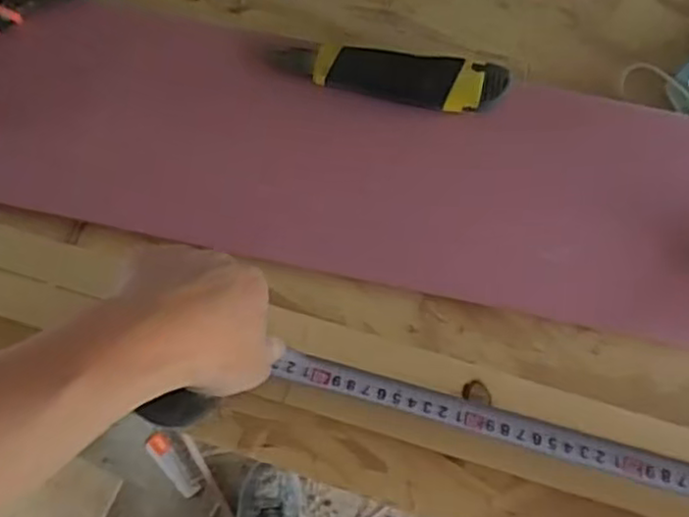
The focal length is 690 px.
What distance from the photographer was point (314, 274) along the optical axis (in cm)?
48.4

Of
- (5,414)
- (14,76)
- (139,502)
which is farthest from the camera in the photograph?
(139,502)

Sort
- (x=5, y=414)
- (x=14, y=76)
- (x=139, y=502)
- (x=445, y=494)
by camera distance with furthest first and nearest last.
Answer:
1. (x=139, y=502)
2. (x=14, y=76)
3. (x=445, y=494)
4. (x=5, y=414)

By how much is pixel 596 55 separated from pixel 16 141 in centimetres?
45.1

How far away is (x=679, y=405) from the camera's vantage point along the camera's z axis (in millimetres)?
460

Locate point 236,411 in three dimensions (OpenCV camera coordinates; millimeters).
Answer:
(-71, 100, 454)

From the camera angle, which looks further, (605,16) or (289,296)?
(605,16)

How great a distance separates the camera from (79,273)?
47.1cm

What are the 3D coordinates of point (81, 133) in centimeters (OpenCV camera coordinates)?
(-20.5, -9.7, 54.5)

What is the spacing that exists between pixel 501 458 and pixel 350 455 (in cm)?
9.7

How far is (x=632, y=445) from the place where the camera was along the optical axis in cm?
42.9

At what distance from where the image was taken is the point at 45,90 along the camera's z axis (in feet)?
1.74

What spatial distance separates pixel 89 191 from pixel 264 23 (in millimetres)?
191

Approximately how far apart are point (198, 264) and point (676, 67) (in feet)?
1.28

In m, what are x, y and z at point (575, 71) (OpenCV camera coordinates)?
(0.178, -0.145, 0.533)

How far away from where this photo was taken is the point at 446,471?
449 millimetres

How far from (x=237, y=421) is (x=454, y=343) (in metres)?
0.15

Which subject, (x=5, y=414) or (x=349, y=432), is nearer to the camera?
(x=5, y=414)

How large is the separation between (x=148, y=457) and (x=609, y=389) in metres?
0.96

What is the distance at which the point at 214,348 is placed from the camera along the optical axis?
0.34 metres

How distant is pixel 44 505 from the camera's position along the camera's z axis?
3.892 ft

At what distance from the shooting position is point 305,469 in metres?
0.45

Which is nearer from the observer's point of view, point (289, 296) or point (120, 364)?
point (120, 364)
